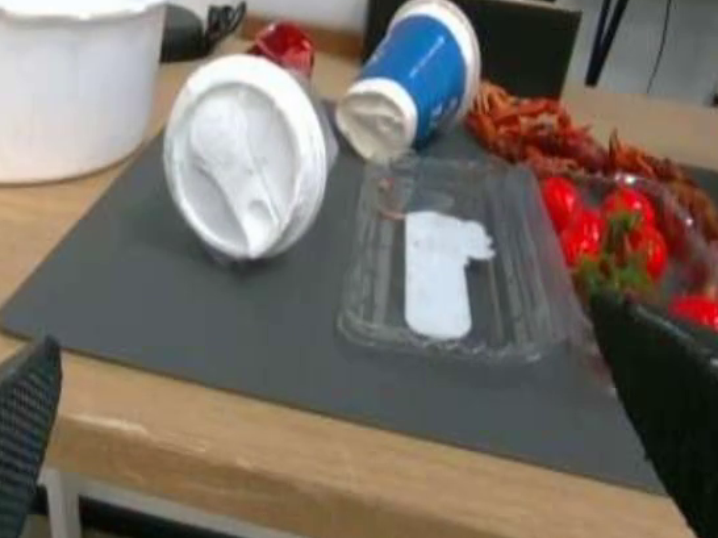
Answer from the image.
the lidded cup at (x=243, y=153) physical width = 9.1 centimeters
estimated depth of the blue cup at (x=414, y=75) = 49.9 centimeters
